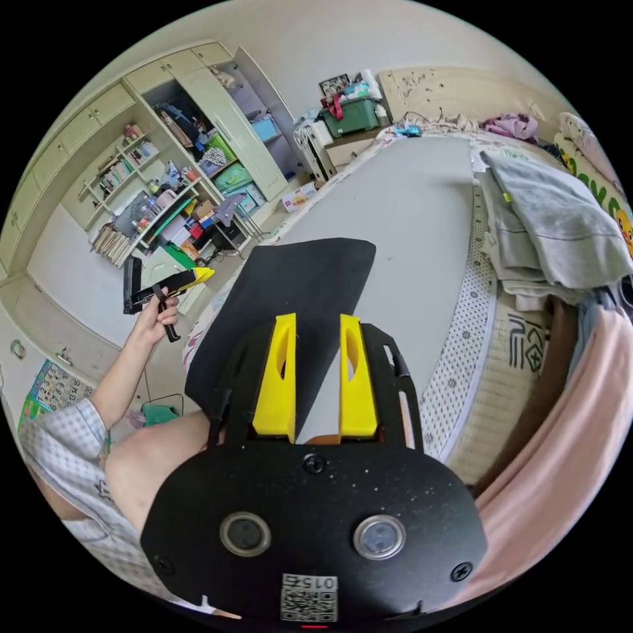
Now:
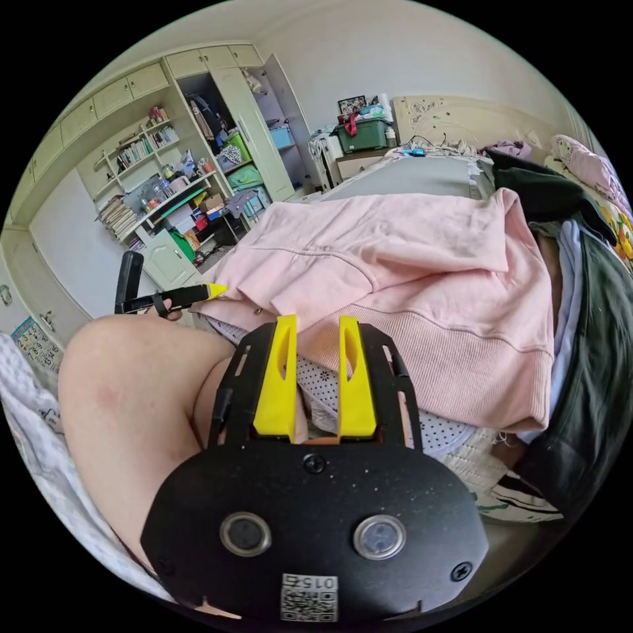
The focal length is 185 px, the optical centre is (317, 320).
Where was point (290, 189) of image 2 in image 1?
[282, 181]
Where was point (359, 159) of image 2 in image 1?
[349, 144]
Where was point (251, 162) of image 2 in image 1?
[237, 161]
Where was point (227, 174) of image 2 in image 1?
[213, 178]
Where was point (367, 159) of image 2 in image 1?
[358, 143]
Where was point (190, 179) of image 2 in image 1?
[176, 191]
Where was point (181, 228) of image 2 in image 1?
[177, 240]
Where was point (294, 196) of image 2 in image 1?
[287, 188]
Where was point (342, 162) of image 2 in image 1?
[331, 149]
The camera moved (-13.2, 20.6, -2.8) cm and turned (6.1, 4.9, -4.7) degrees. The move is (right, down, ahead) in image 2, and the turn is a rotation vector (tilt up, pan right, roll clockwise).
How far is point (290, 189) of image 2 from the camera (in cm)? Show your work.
Match in image 1: (282, 181)
Lens distortion: too large to triangulate
Depth ≈ 254.9 cm
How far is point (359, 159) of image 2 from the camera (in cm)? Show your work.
Match in image 1: (349, 144)
Lens distortion: too large to triangulate
Depth ≈ 157.1 cm
